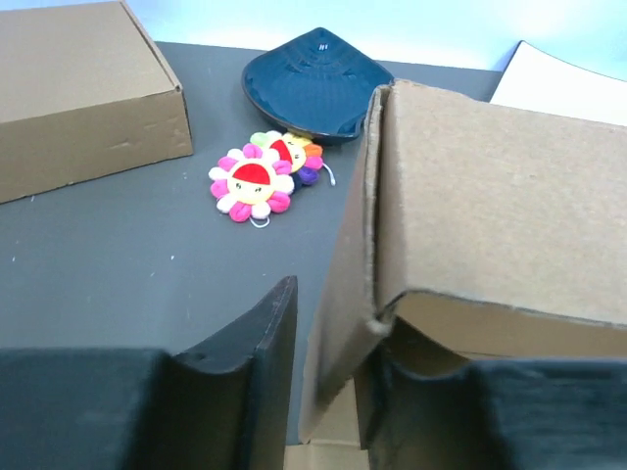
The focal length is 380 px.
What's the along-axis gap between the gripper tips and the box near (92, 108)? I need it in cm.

16.7cm

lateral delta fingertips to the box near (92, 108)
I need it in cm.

Left by 16.8cm

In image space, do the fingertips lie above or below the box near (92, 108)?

Below

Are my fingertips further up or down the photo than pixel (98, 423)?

Up

